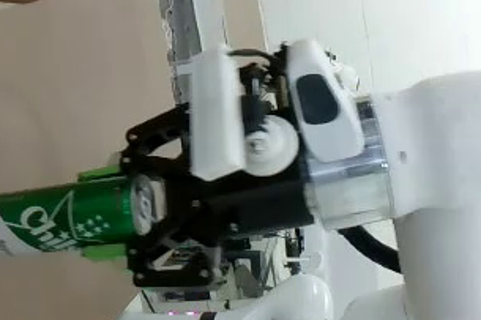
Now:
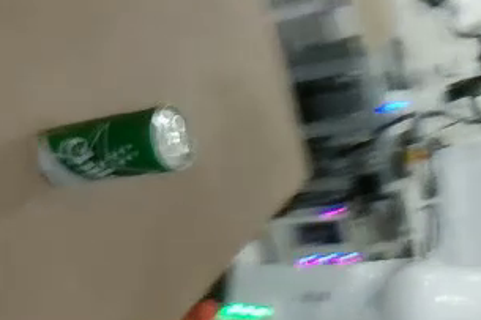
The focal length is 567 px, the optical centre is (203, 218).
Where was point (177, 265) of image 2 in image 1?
[78, 309]
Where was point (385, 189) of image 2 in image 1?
[252, 248]
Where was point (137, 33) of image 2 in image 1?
[56, 78]
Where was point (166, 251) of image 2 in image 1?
[69, 294]
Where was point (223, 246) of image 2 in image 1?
[117, 293]
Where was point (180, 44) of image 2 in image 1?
[90, 93]
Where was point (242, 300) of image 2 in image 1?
out of view
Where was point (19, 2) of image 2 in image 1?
out of view
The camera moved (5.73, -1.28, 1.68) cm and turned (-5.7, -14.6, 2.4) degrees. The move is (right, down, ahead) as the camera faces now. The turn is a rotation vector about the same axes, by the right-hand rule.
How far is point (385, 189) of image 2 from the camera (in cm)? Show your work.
Match in image 1: (252, 248)
Lens distortion: too large to triangulate
Depth by eye ≈ 270.5 cm
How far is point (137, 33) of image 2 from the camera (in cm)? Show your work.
Match in image 1: (56, 78)
Lens distortion: too large to triangulate
Depth by eye ≈ 61.4 cm
